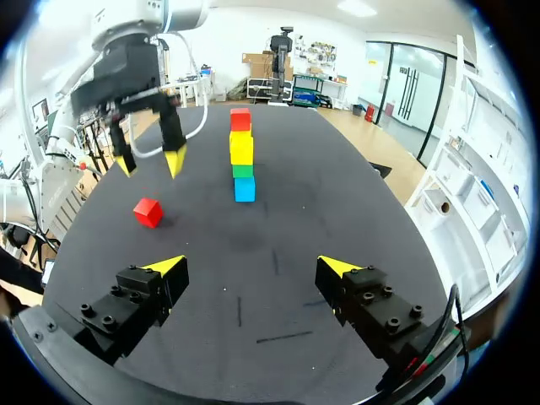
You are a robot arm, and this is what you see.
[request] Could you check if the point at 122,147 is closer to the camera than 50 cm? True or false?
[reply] true
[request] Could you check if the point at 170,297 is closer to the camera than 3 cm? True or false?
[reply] false
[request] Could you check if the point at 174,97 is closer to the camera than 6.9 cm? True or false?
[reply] false
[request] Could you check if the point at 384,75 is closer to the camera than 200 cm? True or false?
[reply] false
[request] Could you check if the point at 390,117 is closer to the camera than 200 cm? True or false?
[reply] false
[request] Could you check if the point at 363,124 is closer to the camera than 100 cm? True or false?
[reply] false
